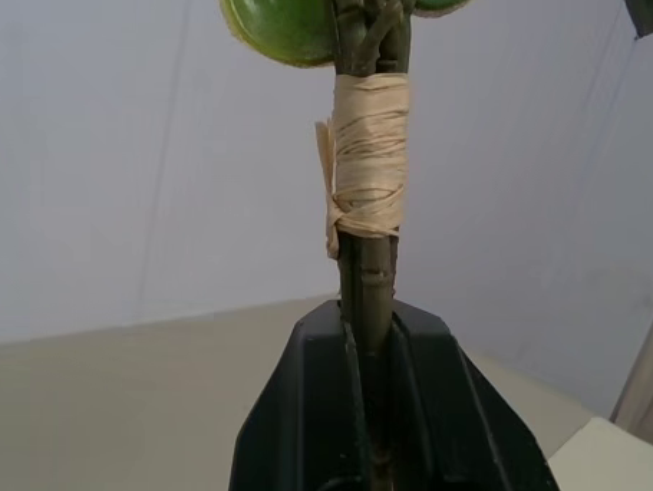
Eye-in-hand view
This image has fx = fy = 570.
Q: From the camera, how far is pixel (115,134), in centimetres? Tell me briefly.
A: It's about 51.7 centimetres away.
Q: Compute the norm of the vector from pixel (336,312) to pixel (115,134). Give it in centimetres. Tell me briefly.
A: I get 48.5 centimetres.
Q: Pixel (187,78) closer than 100 centimetres to the lens? (Y/N)
A: Y
